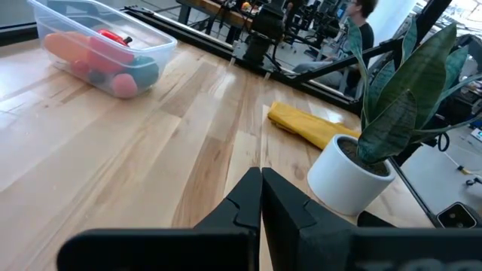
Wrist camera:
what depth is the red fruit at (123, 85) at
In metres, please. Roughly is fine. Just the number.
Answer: 0.33
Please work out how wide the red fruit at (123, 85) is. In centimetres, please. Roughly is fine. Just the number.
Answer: 3
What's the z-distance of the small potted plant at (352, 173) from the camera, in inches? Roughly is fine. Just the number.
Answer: 12
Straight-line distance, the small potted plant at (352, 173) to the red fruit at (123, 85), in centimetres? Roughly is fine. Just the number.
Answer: 33
